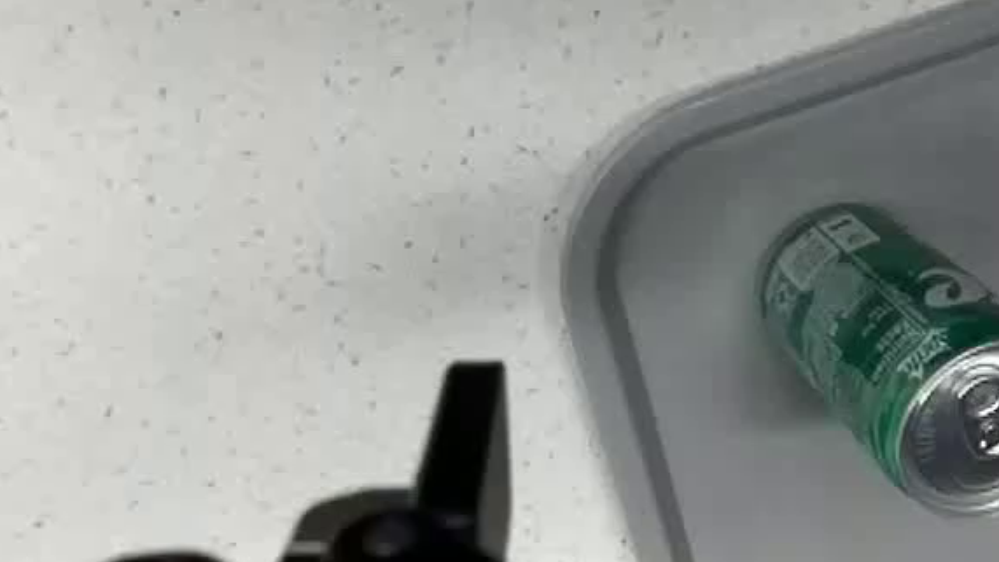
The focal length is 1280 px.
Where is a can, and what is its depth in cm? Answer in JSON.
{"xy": [938, 370], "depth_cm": 32.4}
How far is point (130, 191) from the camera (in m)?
0.358
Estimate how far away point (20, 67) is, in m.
0.338
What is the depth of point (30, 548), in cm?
39.2
